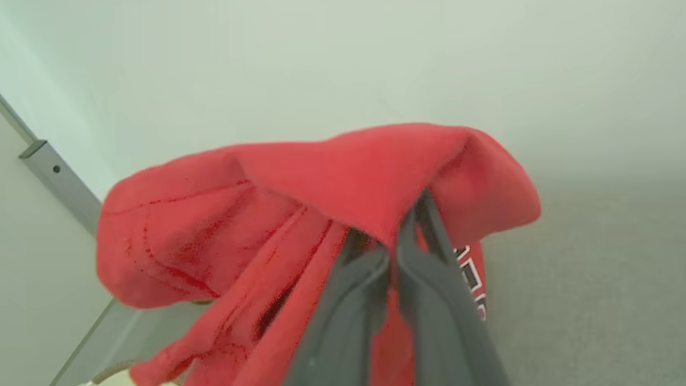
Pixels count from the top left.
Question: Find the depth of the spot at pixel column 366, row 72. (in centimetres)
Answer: ~56 centimetres

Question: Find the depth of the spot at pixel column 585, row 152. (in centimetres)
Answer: ~52 centimetres

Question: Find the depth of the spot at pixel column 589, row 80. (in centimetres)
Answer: ~47 centimetres

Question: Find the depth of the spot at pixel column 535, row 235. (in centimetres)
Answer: ~39 centimetres

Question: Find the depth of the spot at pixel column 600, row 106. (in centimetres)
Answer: ~48 centimetres

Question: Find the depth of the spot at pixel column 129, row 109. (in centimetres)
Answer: ~74 centimetres

